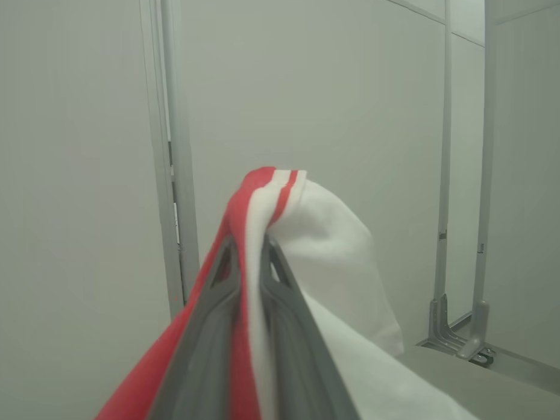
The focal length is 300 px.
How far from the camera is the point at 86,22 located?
1.511ft

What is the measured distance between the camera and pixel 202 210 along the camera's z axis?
0.607 metres

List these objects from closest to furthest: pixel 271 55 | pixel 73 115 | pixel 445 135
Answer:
pixel 73 115, pixel 271 55, pixel 445 135

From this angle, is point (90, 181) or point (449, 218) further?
point (449, 218)

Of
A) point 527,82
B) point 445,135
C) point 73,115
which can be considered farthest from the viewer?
point 445,135

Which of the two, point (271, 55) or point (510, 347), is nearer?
point (271, 55)

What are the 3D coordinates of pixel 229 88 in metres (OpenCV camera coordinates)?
(-0.106, -0.256, 0.626)

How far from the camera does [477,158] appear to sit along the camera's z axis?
1325mm

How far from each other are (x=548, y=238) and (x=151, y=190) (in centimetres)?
117.1

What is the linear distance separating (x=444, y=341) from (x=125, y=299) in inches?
48.81

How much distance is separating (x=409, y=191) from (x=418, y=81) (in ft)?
1.222

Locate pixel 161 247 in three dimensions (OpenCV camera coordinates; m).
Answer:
(-0.230, 0.073, 0.557)

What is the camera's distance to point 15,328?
0.413 m

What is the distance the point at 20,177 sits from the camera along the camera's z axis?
1.361ft

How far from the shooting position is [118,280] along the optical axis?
0.508m

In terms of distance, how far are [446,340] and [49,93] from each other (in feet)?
4.929

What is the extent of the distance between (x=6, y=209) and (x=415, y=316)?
1.235 meters

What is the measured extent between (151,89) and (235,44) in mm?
214

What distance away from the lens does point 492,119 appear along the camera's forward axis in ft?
3.399

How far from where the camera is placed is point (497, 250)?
42.61 inches

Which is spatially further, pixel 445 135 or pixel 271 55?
pixel 445 135

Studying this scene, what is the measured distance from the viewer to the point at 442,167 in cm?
117.0

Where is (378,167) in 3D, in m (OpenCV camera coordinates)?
(0.302, -0.128, 0.942)
